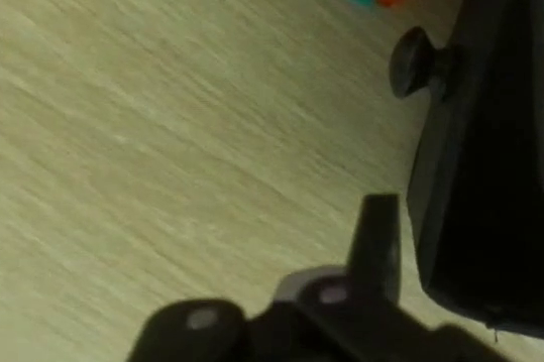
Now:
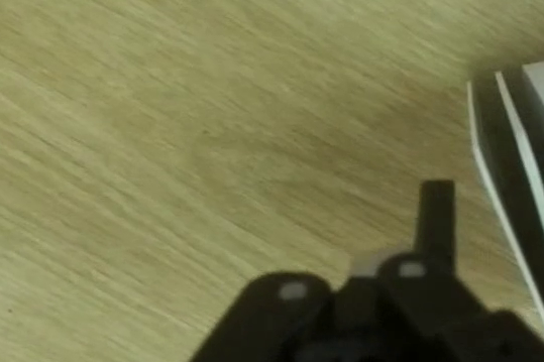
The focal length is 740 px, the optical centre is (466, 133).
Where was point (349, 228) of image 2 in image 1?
[14, 118]
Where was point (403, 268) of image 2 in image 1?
on the gripper
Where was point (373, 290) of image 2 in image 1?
on the gripper
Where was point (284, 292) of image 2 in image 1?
on the gripper
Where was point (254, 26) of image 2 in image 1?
out of view
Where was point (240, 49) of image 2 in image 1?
out of view
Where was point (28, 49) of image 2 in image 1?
out of view
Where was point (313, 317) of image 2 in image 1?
on the gripper
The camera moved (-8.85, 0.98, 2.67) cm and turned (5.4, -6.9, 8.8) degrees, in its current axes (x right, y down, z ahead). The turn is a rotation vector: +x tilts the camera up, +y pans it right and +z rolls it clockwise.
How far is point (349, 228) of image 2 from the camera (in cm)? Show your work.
Same point in image 1: (14, 118)
Lens distortion: small
With the camera's turn undone = (14, 118) rotated by (-5.4, 6.9, -8.8) degrees = (134, 245)
Disparity in x = 134 - 349 = -215 px
Pixels from centre = 134 - 466 = -332 px
Depth = (focal length * move right - pixels from centre * move ahead) / disparity = (740 * (-8.85) - (-332) * 2.67) / (-215) = (-6549 - (-886.44)) / (-215) = -5662.56 / (-215) = 26.3 cm
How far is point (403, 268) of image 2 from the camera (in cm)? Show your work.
Same point in image 1: it moves with the camera, so can't triangulate
Depth by eye ≈ 12.1 cm
